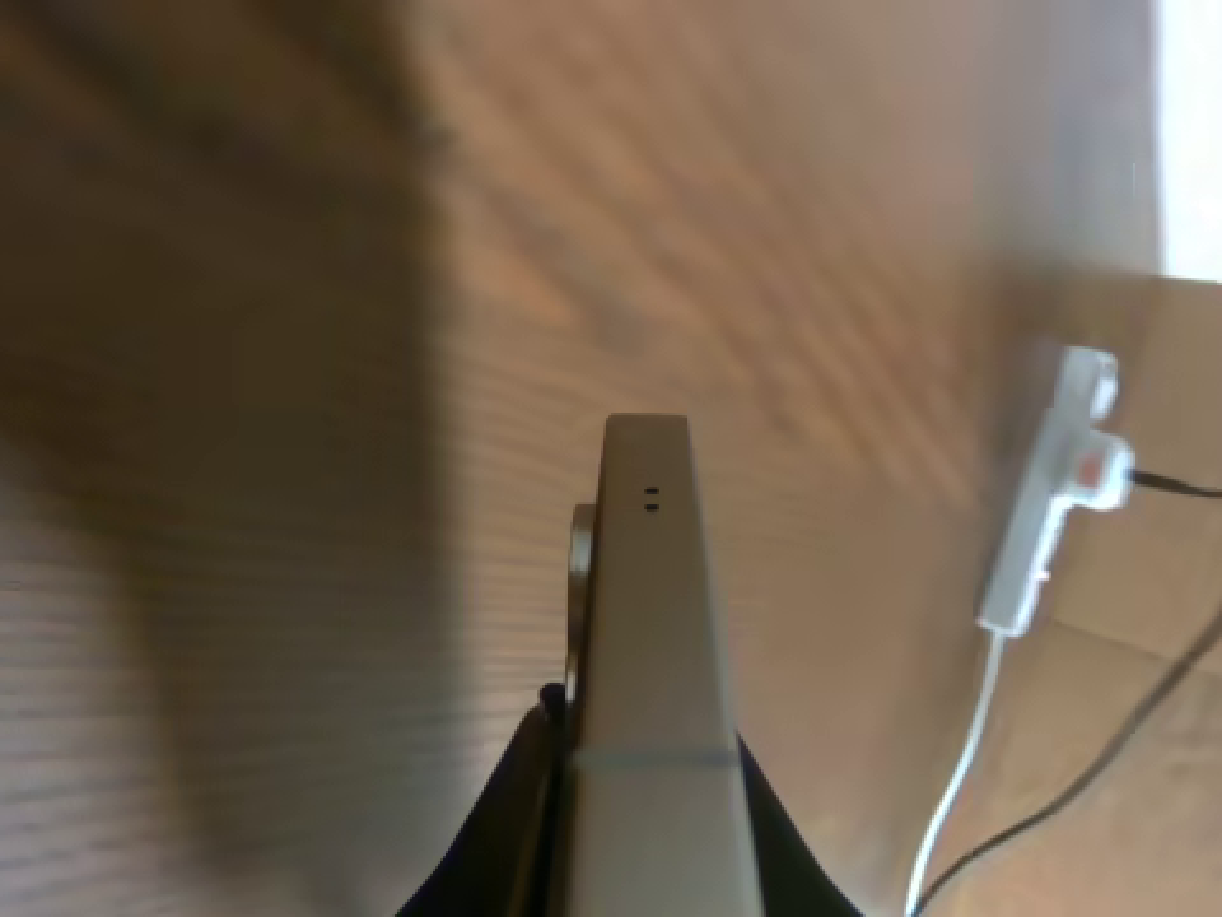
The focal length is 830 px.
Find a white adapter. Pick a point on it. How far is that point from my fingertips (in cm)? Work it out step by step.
Where the fingertips would meet: at (644, 752), depth ≈ 9.5 cm
White adapter: at (1080, 462), depth ≈ 55.1 cm
Forward = object depth − fingertip depth = 55.1 − 9.5 = 45.6 cm
Right of the fingertips ≈ 28.7 cm
Down from the fingertips ≈ -3.2 cm
Straight-line distance = √(forward² + right² + down²) = √(45.6² + 28.7² + (-3.2)²) = 54.0 cm
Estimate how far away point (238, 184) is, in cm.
10.4
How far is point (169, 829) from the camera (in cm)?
12.1
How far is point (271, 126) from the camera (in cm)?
10.5
